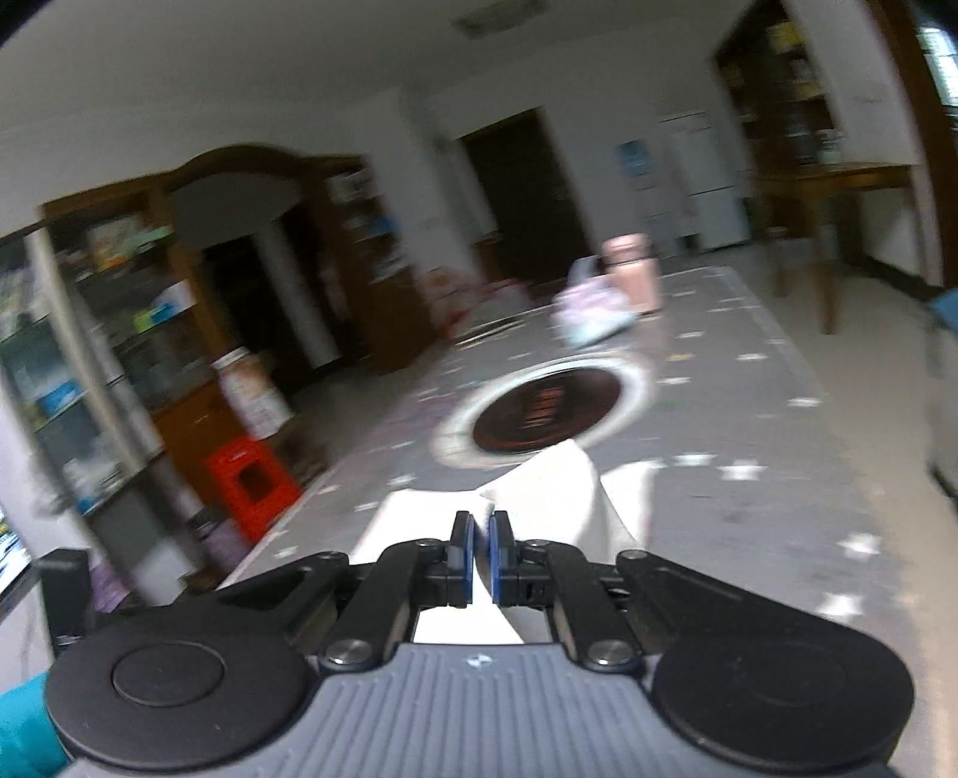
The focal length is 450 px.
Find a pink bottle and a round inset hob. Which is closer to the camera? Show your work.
Pink bottle: at (630, 263), depth ≈ 76.3 cm
Round inset hob: at (550, 409), depth ≈ 59.7 cm
Comparison: 59.7 < 76.3
Answer: round inset hob
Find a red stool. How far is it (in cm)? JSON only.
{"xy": [257, 490], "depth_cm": 198.4}
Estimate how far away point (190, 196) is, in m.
2.520
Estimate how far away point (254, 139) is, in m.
2.701
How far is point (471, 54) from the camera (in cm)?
359.7
